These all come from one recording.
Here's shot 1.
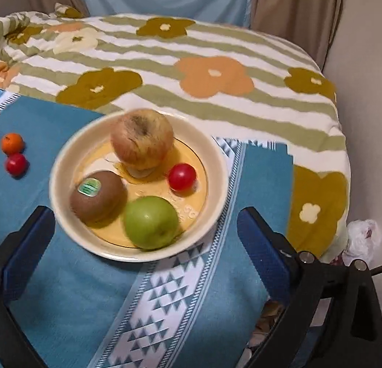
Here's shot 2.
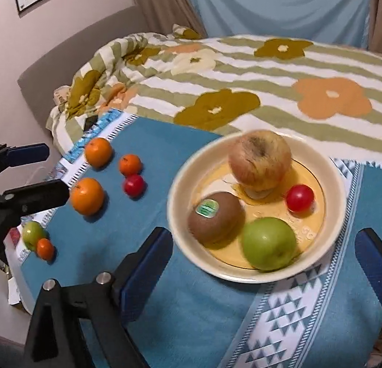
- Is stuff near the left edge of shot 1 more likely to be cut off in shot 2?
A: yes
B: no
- B
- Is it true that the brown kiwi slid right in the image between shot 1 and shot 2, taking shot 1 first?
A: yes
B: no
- A
